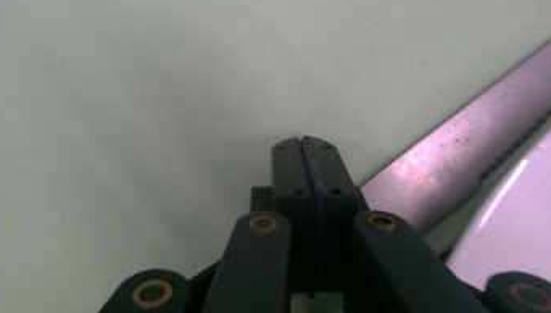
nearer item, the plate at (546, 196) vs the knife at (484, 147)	the plate
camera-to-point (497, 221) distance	74 mm
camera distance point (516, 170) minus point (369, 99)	-34 mm
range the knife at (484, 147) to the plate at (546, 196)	32 mm
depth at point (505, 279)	59 mm
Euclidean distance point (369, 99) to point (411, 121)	14 mm
